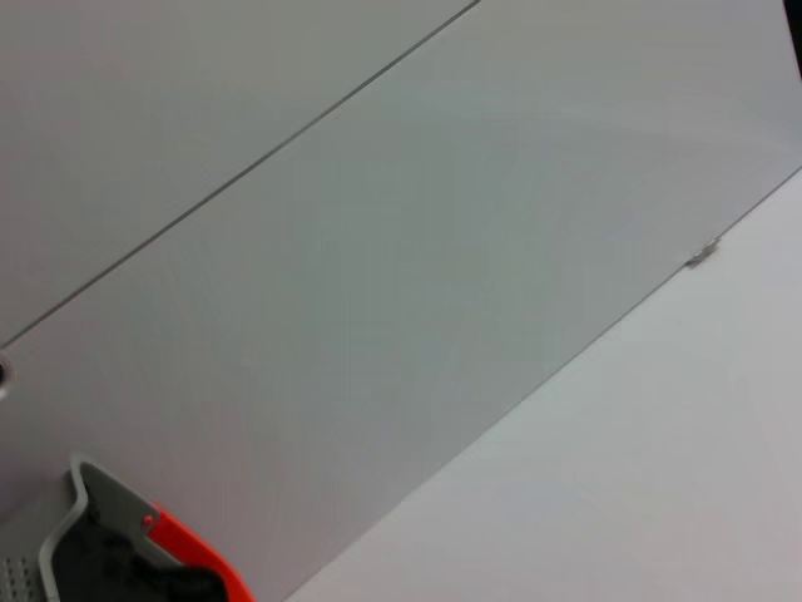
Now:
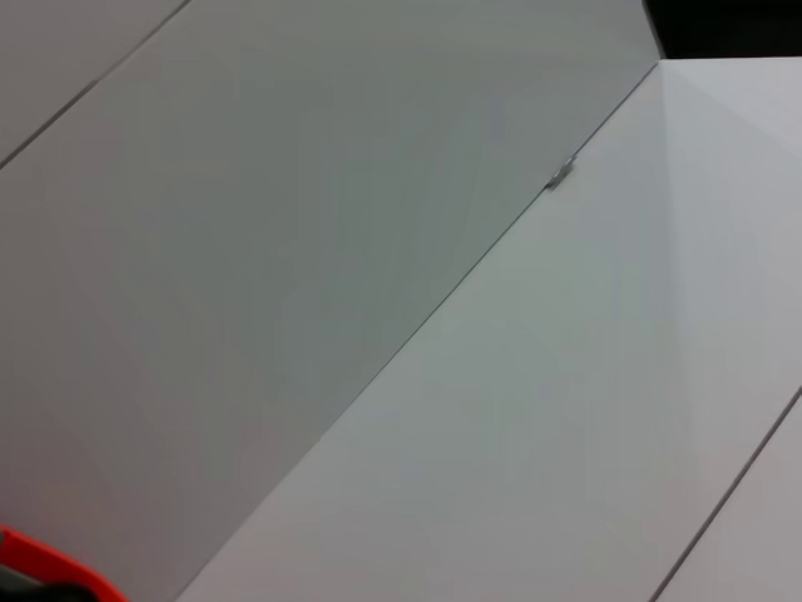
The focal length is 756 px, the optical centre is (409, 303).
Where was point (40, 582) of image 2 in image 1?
[182, 563]
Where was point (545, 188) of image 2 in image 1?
[685, 266]
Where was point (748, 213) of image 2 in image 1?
out of view
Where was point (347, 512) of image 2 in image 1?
[457, 549]
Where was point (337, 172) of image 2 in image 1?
[490, 230]
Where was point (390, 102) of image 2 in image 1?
[547, 171]
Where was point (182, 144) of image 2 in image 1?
[359, 193]
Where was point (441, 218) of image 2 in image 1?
[580, 283]
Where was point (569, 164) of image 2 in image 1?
[713, 245]
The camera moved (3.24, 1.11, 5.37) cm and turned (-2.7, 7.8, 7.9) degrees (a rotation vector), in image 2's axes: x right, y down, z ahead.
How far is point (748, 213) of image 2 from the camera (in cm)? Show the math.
Match in image 1: out of view, so can't triangulate
Depth by eye: about 71.6 cm
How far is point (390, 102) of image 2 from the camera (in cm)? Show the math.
Match in image 1: (547, 171)
Lens distortion: small
With the camera's turn undone = (547, 171) rotated by (2.7, -7.8, -7.9) degrees = (422, 125)
Disparity in x = 422 - 390 = 32 px
Pixels from centre = 422 - 409 = 13 px
Depth = (focal length * move right - pixels from centre * move ahead) / disparity = (756 * 3.24 - 13 * 5.37) / 32 = (2449.44 - 69.81) / 32 = 2379.63 / 32 = 74.4 cm
